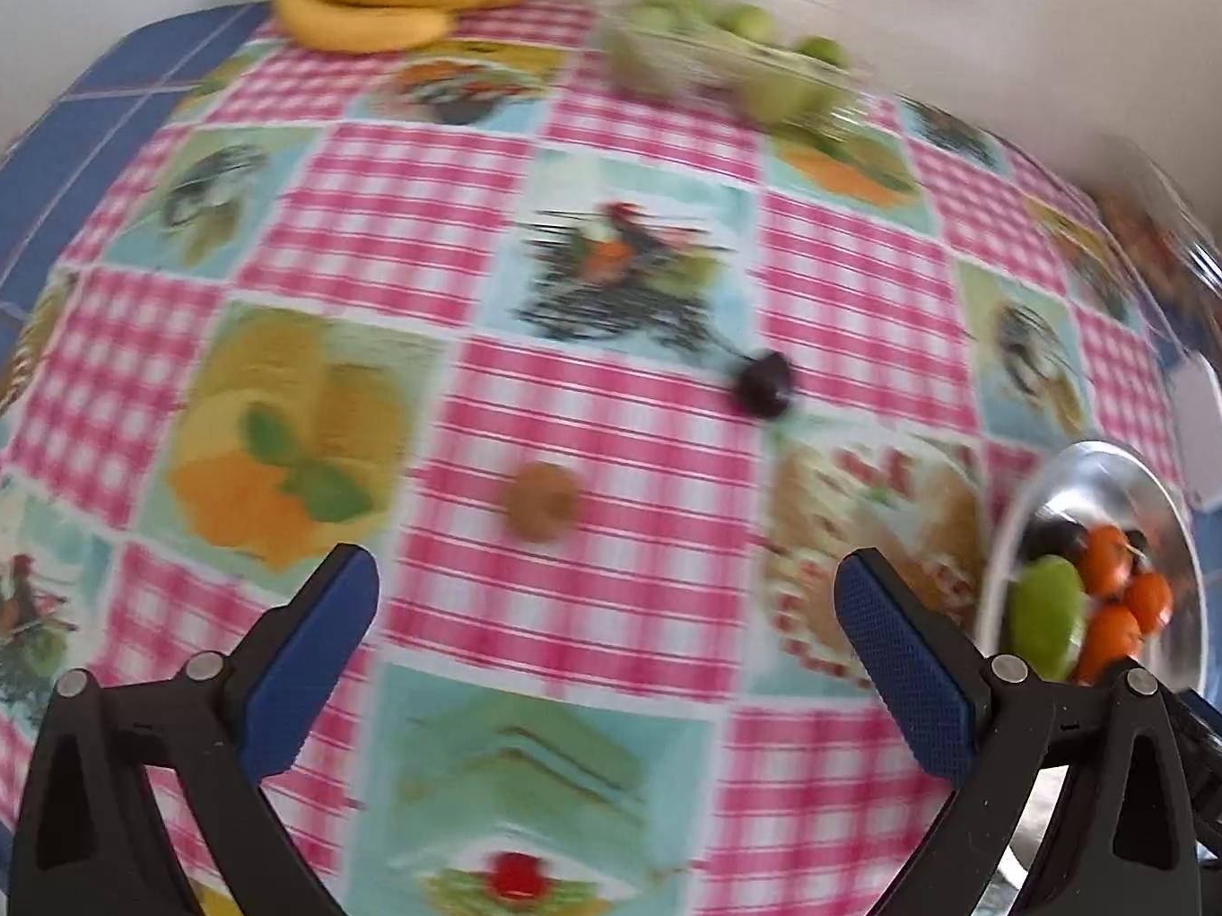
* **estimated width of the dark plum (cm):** 2.5
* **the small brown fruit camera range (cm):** 16.7
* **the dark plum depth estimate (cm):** 19.9
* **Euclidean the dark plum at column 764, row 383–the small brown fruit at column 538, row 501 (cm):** 9.4
